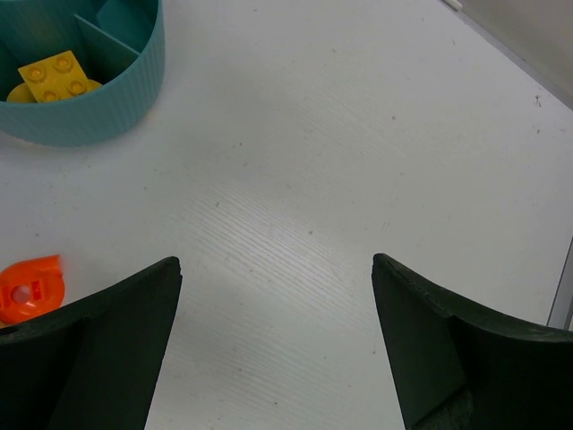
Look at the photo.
Input: Camera-wise, the point at <540, 51> or the point at <344, 405>, which is closer? Tell me briefly.
Output: the point at <344, 405>
Input: Under 10cm from the camera, the yellow brick at pixel <56, 75>? Answer yes or no.
Output: no
Input: Work out whether the point at <56, 90> or the point at <470, 250> is the more distant one. Answer in a sentence.
Output: That would be the point at <470, 250>.
Input: Depth to the point at <132, 382>, please. No need to be exact. Tell me briefly.
Output: Roughly 10cm from the viewpoint.
Input: How big is the depth gap between the point at <240, 279> and the point at <38, 365>? No need to be exact. Answer in a sentence.
Output: The point at <240, 279> is farther by 24cm.
Input: I need the actual distance from the point at <344, 405> to the yellow brick at pixel <56, 75>, not the on-screen one. No need to be exact. Answer in a sentence.
Output: The distance is about 33cm.
Input: What's the length of the vector from the point at <240, 279> to the point at <132, 382>? No need to be exact. Tell me briefly.
Output: Around 20cm.
Input: Give the 3D distance separating the point at <56, 90> and the point at <540, 51>. No need to be exact. Tell me briefly.
Output: About 53cm.
